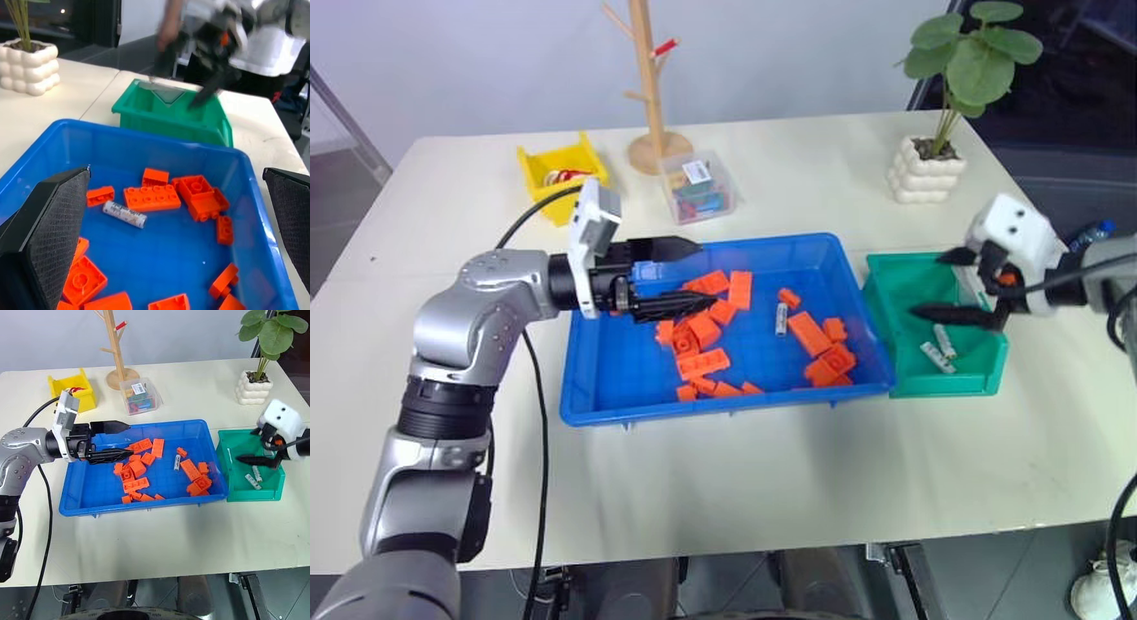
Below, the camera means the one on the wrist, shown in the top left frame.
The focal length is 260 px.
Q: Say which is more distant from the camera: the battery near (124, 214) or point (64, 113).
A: point (64, 113)
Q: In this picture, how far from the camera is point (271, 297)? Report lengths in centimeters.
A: 17.8
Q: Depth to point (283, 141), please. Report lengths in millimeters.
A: 505
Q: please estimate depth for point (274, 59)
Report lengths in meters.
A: 0.836
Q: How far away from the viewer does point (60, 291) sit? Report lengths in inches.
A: 2.8
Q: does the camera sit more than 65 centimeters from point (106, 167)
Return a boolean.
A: False
